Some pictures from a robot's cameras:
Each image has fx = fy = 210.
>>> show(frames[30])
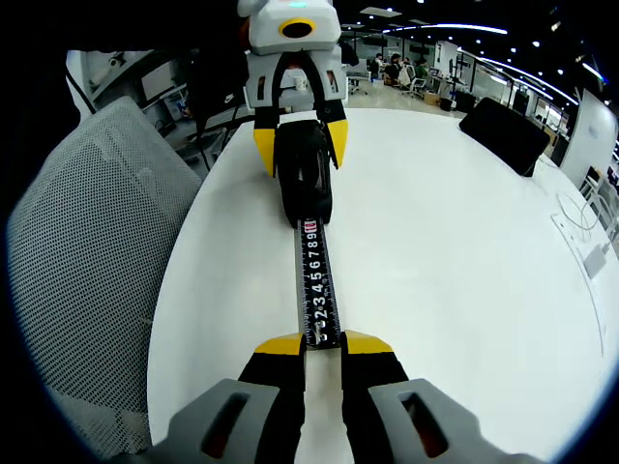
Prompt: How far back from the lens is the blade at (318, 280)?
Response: 144mm or so.

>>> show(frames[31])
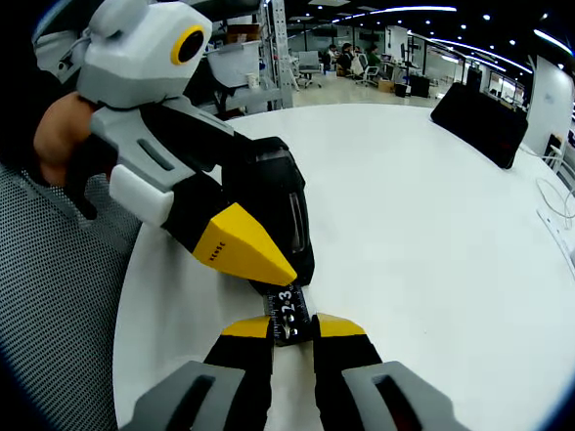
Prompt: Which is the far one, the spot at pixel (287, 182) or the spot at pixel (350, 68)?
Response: That's the spot at pixel (350, 68).

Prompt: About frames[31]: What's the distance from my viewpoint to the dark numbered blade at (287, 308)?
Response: 113mm, roughly.

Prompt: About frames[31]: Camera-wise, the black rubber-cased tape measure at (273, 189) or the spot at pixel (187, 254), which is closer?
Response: The closer one is the black rubber-cased tape measure at (273, 189).

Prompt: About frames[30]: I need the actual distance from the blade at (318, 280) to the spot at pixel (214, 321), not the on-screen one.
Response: Approximately 90mm.

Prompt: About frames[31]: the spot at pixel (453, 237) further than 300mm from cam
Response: no

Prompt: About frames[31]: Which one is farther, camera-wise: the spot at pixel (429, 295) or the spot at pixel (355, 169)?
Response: The spot at pixel (355, 169), by depth.

